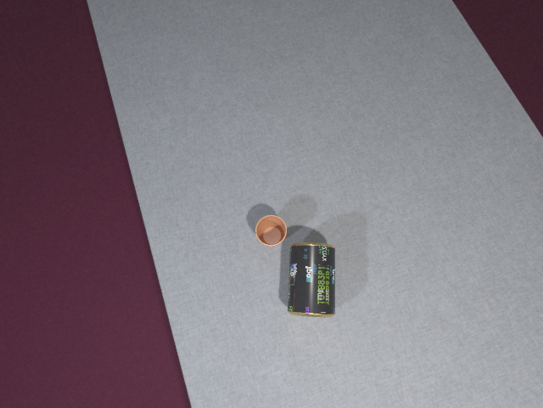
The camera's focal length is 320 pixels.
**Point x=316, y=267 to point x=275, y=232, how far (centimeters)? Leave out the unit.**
11.6

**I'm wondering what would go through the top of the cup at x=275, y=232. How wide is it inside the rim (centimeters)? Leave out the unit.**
4.8

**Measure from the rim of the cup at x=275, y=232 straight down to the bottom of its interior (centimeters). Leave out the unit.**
4.9

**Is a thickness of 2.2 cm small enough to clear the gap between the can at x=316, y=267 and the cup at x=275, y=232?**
no

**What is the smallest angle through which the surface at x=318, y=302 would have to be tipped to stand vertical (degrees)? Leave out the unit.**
77

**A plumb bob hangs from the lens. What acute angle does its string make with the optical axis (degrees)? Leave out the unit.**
16

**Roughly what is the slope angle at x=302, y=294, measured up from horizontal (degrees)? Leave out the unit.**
26

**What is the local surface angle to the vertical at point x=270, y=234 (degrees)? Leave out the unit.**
90

